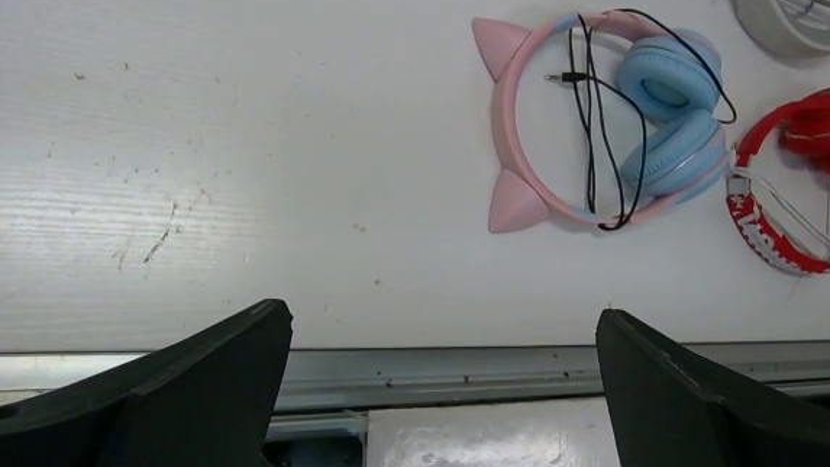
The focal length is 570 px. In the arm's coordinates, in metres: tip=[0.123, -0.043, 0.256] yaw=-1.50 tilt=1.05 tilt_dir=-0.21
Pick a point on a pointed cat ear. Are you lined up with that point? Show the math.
Pointed cat ear: pixel (497, 36)
Spot straight below the gripper: (291, 310)
Gap right in the picture ~ 0.152 m
Gap up in the picture ~ 0.220 m
Picture right, in the arm's axes = (cos(yaw), sin(yaw)) = (cos(-1.50), sin(-1.50)) = (0.071, -0.997)
Picture up, in the arm's axes = (-sin(yaw), cos(yaw)) = (0.997, 0.071)
Move = gap right * picture right + gap up * picture up = 0.152 * (0.071, -0.997) + 0.220 * (0.997, 0.071) = (0.230, -0.136) m
New position = tip + move = (0.123, -0.043) + (0.230, -0.136) = (0.353, -0.179) m
Distance to move = sqrt(0.230**2 + (-0.136)**2) = 0.267 m
Lined up (within 0.02 m)? 0.267 >= 0.02, so no
